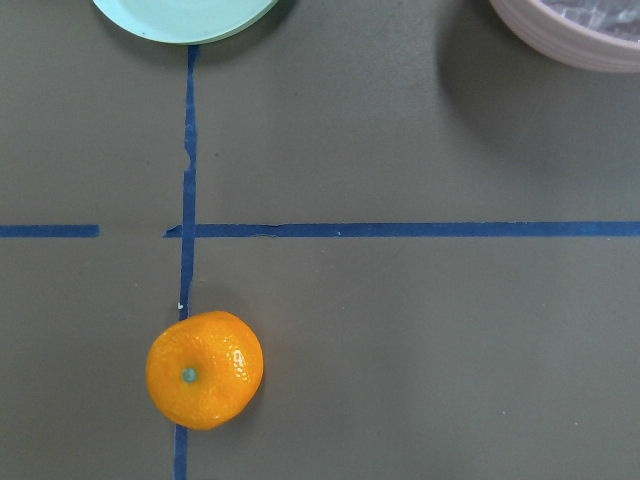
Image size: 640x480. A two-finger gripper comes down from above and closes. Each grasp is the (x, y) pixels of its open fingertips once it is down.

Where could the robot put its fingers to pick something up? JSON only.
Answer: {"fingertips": [[177, 309], [241, 426]]}

